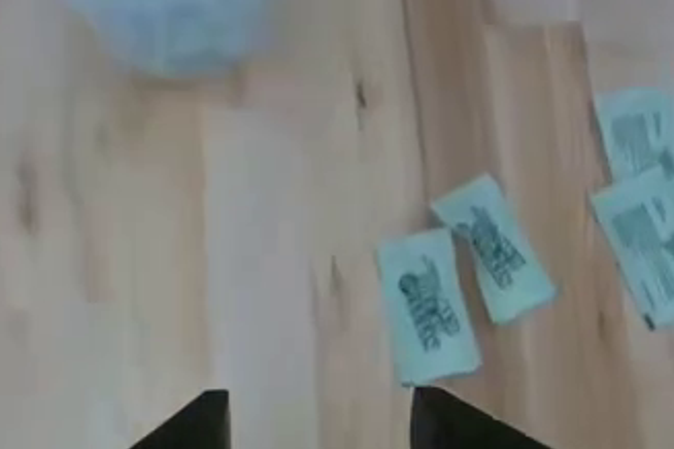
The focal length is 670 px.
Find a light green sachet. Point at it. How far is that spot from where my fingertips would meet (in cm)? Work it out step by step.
Where the fingertips would meet: pixel (328, 419), depth ≈ 11.0 cm
Light green sachet: pixel (475, 211), depth ≈ 28.5 cm
Forward = object depth - fingertip depth = 28.5 - 11.0 = 17.5 cm
Right of the fingertips ≈ 7.9 cm
Down from the fingertips ≈ -5.8 cm
Straight-line distance = √(forward² + right² + down²) = √(17.5² + 7.9² + (-5.8)²) = 20.1 cm
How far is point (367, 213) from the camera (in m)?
0.29
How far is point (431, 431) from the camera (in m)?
0.09
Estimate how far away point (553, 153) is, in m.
0.29
